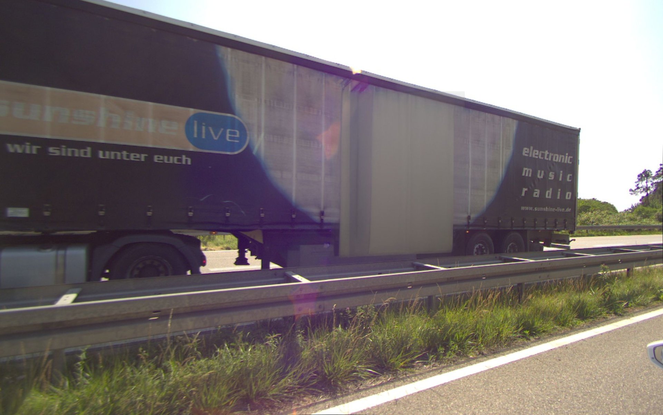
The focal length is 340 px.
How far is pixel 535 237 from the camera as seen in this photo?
9665 millimetres

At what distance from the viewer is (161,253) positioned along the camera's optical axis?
15.9 feet

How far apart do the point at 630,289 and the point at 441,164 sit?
160 inches

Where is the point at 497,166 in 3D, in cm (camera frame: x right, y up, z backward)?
(407, 104, -845)

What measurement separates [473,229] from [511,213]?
142 centimetres

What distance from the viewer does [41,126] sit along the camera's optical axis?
4.11 m

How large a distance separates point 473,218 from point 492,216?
0.72 m

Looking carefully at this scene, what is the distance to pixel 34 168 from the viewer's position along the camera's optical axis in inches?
161

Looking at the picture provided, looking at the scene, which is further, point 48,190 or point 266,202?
point 266,202

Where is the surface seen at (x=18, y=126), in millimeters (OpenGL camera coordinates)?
(-3744, 947, -4035)

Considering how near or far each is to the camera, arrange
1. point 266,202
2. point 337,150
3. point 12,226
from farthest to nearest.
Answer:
point 337,150 > point 266,202 > point 12,226

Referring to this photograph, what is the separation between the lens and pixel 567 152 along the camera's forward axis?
10250 millimetres

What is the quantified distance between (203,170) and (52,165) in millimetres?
1753

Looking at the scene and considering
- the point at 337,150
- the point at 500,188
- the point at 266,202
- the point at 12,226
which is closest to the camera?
the point at 12,226

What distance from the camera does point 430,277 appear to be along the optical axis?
4.05 meters

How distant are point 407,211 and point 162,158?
4.58 metres

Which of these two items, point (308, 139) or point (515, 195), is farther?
point (515, 195)

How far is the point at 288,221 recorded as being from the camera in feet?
18.9

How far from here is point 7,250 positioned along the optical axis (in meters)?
3.99

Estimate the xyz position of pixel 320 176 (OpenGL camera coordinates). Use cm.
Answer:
(-23, 57, -598)

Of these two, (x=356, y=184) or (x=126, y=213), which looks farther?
(x=356, y=184)

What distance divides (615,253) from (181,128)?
26.0 feet

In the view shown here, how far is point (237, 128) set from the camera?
5252 mm
